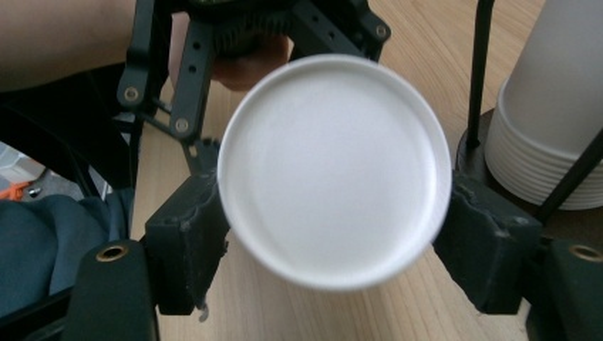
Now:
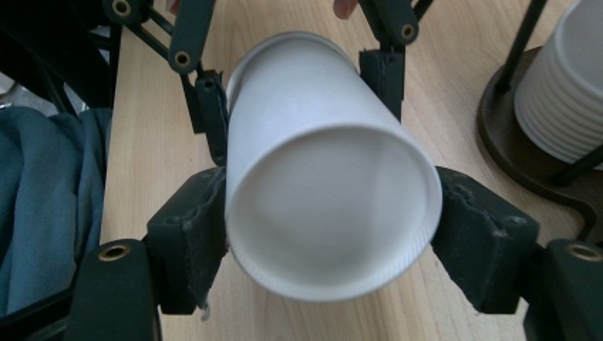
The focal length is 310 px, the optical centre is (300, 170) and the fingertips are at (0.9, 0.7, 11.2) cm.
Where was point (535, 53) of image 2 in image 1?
[491, 114]
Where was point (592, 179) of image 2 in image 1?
[558, 220]
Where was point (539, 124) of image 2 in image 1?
[506, 174]
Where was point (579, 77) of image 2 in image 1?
[522, 134]
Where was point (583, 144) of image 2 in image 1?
[546, 188]
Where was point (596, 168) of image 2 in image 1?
[560, 208]
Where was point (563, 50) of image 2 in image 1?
[505, 113]
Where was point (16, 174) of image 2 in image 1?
[51, 258]
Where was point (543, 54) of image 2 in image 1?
[495, 115]
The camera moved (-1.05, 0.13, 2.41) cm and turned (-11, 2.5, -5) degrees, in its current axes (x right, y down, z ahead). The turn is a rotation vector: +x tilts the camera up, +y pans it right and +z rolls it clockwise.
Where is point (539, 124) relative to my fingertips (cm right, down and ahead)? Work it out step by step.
Match in image 1: (506, 174)
Lens distortion: small
Corrected for the turn = (506, 174) rotated by (11, -2.5, 5) degrees = (491, 132)
Disparity in x = 491 − 539 = -48 px
Pixels from centre = 491 − 300 = 191 px
Depth = (focal length × move right − pixels from centre × move ahead) / disparity = (310 × (-1.05) − 191 × 2.41) / (-48) = (-325.5 − 460.31) / (-48) = -785.81 / (-48) = 16.4 cm
Right of the camera ≈ 12.8 cm
Down from the camera ≈ -2.5 cm
Offset = (right, down, depth) − fingertips = (12.8, -2.5, 16.4) − (0.9, 0.7, 11.2) = (11.9, -3.2, 5.2) cm
Between the fingers? no
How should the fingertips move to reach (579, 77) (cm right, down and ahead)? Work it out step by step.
Match in image 1: (522, 134)
Lens distortion: small
Corrected for the turn = (522, 134) rotated by (11, -2.5, 5) degrees = (514, 93)
Disparity in x = 514 − 579 = -65 px
Pixels from centre = 514 − 300 = 214 px
Depth = (focal length × move right − pixels from centre × move ahead) / disparity = (310 × (-1.05) − 214 × 2.41) / (-65) = (-325.5 − 515.74) / (-65) = -841.24 / (-65) = 12.9 cm
Right of the camera = (x − centre x) × depth / focal length = (579 − 300) × 12.9 / 310 = 11.6 cm
Down from the camera = (y − centre y) × depth / focal length = (77 − 170) × 12.9 / 310 = -3.9 cm
Offset = (right, down, depth) − fingertips = (11.6, -3.9, 12.9) − (0.9, 0.7, 11.2) = (10.7, -4.6, 1.7) cm
Between the fingers? no
